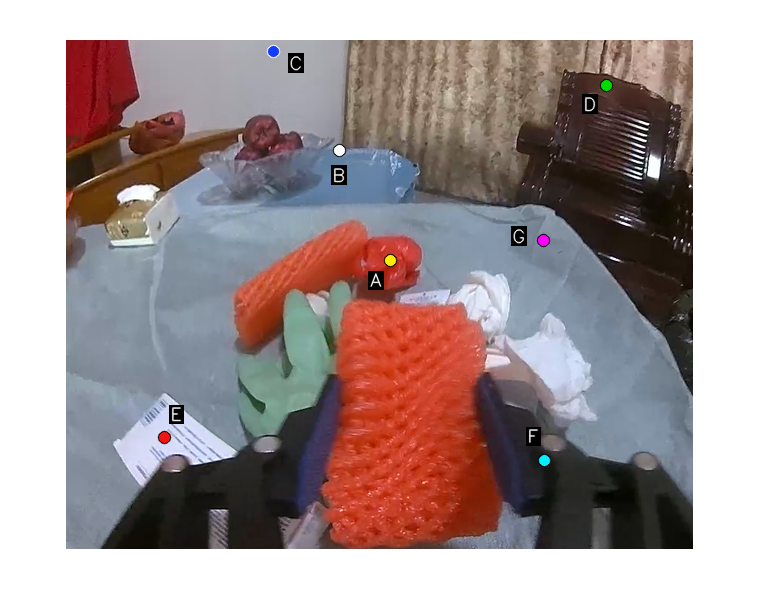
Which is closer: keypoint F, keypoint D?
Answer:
Keypoint F
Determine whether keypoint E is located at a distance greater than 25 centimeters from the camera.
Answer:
No
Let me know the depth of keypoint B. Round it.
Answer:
91 centimeters
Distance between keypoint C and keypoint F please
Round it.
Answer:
218 centimeters
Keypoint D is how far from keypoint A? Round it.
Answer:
182 centimeters
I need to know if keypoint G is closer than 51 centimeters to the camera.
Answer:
Yes
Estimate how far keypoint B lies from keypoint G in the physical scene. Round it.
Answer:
74 centimeters
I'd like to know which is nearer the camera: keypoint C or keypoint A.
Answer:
Keypoint A
